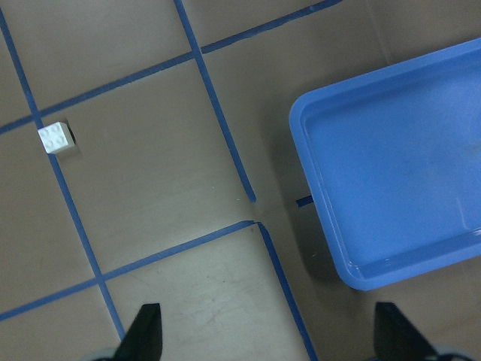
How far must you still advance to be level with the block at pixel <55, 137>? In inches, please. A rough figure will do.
13 in from the fingertips.
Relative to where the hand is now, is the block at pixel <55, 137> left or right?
I'd say left.
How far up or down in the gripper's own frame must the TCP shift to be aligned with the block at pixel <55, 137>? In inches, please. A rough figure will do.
You'd move 3 in up.
